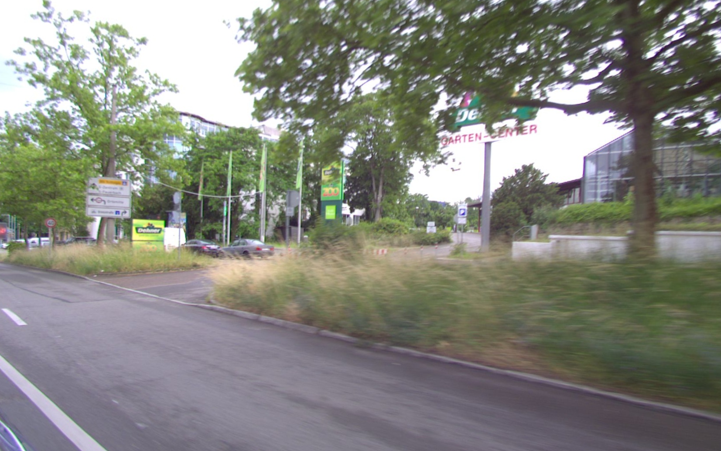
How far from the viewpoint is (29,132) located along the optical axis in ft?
78.3

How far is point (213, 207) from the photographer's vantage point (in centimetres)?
4417

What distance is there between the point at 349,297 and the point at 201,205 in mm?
40876

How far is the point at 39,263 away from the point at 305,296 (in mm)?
29312

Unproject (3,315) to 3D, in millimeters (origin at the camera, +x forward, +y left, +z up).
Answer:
(9293, 7542, -1844)

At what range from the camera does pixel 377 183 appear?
52.5 metres

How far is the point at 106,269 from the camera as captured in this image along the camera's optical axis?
20.3 metres

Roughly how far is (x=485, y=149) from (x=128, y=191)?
2130 cm

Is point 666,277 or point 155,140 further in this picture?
point 155,140

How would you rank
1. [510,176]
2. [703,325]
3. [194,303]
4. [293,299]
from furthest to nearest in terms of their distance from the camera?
[510,176], [194,303], [293,299], [703,325]

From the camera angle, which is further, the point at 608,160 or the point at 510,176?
the point at 510,176

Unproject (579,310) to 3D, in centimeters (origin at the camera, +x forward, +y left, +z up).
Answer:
(571, -291, -109)

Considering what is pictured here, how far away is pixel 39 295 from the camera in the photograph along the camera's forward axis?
13260mm

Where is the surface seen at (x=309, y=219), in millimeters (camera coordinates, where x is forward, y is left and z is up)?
(72218, 8446, 877)

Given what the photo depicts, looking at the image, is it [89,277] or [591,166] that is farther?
[591,166]

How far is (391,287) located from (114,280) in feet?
52.3

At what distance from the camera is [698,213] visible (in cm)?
1971

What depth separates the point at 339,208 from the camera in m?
33.1

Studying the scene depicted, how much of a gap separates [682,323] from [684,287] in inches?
20.9

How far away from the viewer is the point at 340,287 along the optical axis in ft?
25.5

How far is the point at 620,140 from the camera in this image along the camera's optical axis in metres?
23.7

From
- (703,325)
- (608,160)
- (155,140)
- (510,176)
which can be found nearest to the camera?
(703,325)

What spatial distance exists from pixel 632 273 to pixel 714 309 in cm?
183
